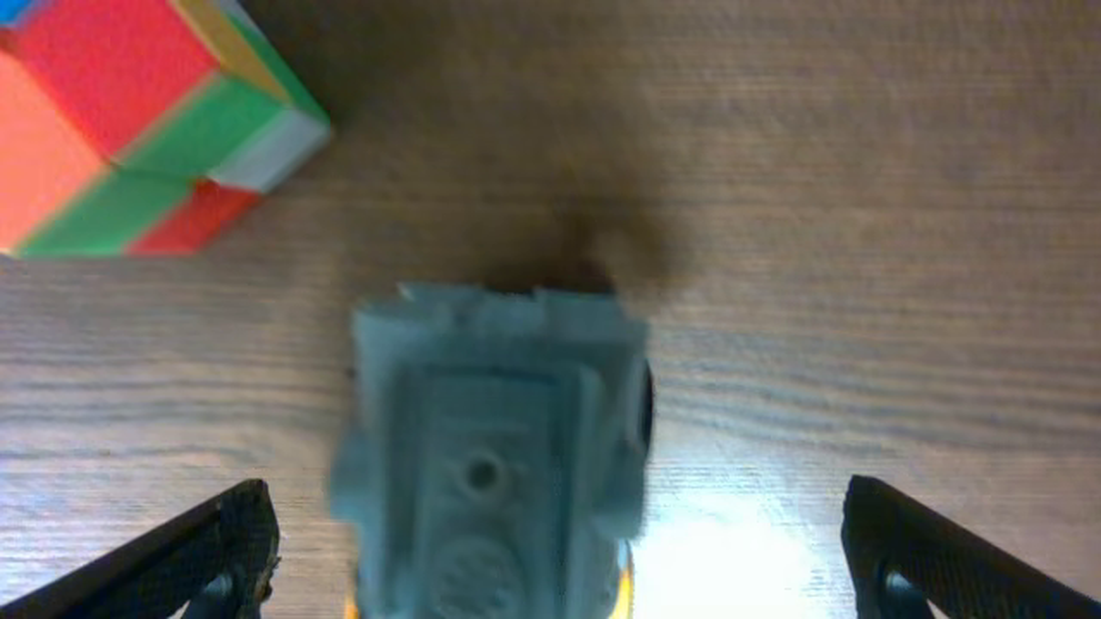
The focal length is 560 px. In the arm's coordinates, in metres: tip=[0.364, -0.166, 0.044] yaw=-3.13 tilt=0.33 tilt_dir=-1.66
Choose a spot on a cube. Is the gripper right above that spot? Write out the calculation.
Cube: pixel (162, 119)
Going straight down, the gripper lands at: (544, 512)
Error right in the picture ≈ -0.063 m
Error up in the picture ≈ 0.065 m
Picture right, in the arm's axes = (cos(yaw), sin(yaw)) = (cos(-3.13), sin(-3.13)) = (-1.000, -0.012)
Picture up, in the arm's axes = (-sin(yaw), cos(yaw)) = (0.012, -1.000)
Move = error right × picture right + error up × picture up = -0.063 × (-1.000, -0.012) + 0.065 × (0.012, -1.000) = (0.064, -0.064) m
Target = tip + move = (0.364, -0.166) + (0.064, -0.064) = (0.428, -0.230) m
Distance to move = √(0.064² + (-0.064)²) = 0.091 m
Lined up (within 0.02 m)? 0.091 ≥ 0.02, so no
